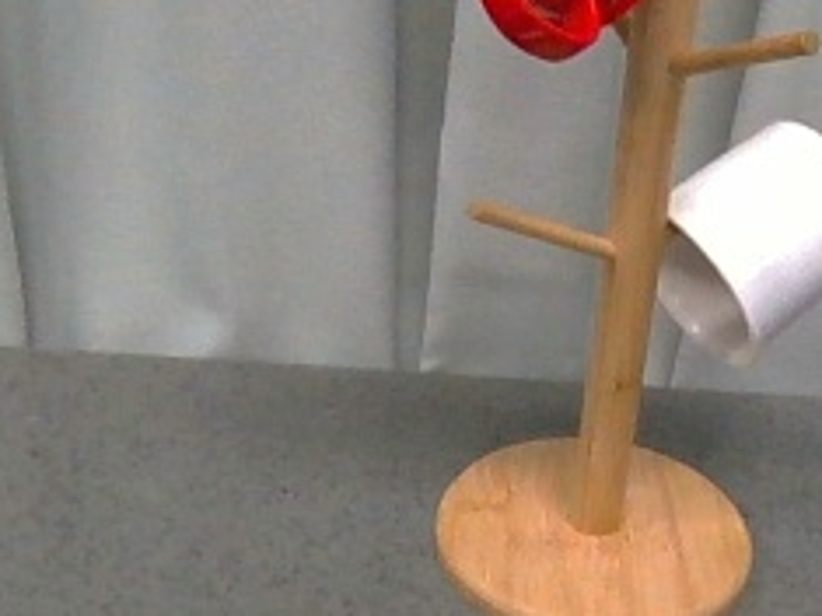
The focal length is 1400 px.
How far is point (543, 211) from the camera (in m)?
0.637
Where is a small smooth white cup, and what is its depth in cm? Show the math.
Pixel: (778, 218)
Edge pixels: (700, 171), (814, 298)
Apparent size = sqrt((814 - 700)^2 + (298 - 171)^2) = 171 px
Physical size: about 6.2 cm
Depth = focal length * physical size / apparent size = 1400 * 6.2 / 171 = 50.8 cm
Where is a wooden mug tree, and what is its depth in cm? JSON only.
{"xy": [585, 537], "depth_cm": 56.9}
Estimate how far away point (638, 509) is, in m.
0.587
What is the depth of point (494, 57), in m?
0.595
